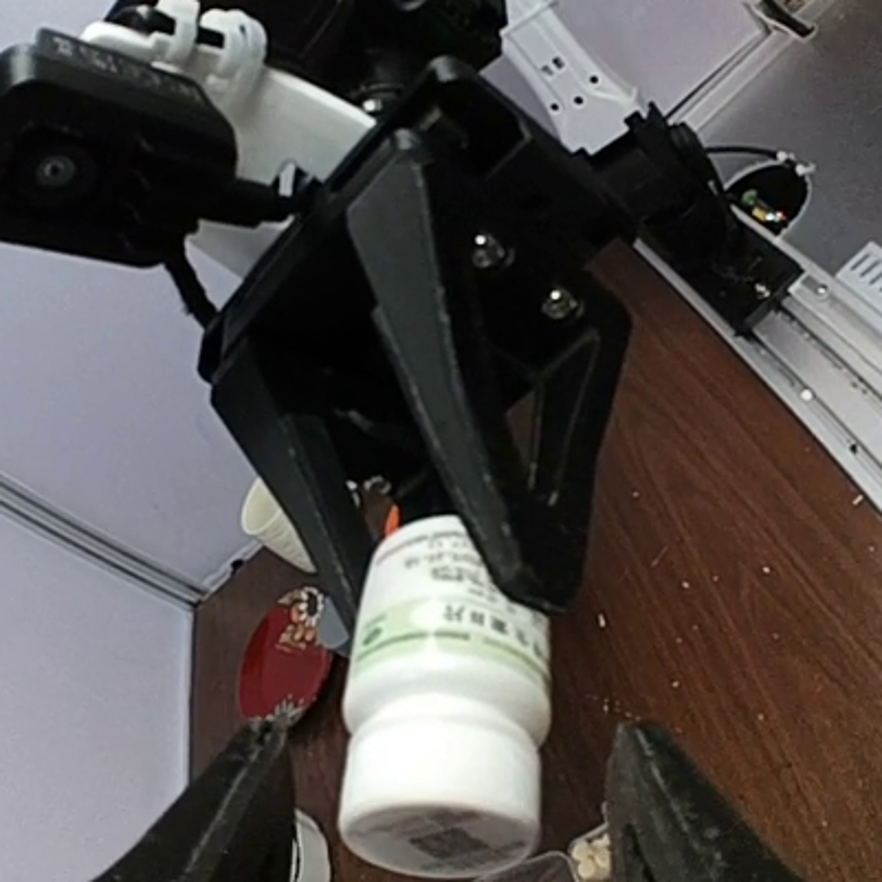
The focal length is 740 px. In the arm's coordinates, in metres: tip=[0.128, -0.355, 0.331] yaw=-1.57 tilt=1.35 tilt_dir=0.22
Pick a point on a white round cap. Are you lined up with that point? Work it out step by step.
White round cap: at (441, 792)
Going straight down, the gripper lands at: (453, 760)
Offset right in the image ≈ 0.009 m
Offset up in the image ≈ -0.009 m
Image right, in the arm's axes = (cos(yaw), sin(yaw)) = (cos(-1.57), sin(-1.57)) = (0.001, -1.000)
Image up, in the arm's axes = (-sin(yaw), cos(yaw)) = (1.000, 0.001)
Move = offset right × image right + offset up × image up = 0.009 × (0.001, -1.000) + (-0.009) × (1.000, 0.001) = (-0.009, -0.009) m
New position = tip + move = (0.128, -0.355) + (-0.009, -0.009) = (0.119, -0.364) m
Distance to move = √((-0.009)² + (-0.009)²) = 0.013 m
Lined up (within 0.02 m)? 0.013 < 0.02, so yes
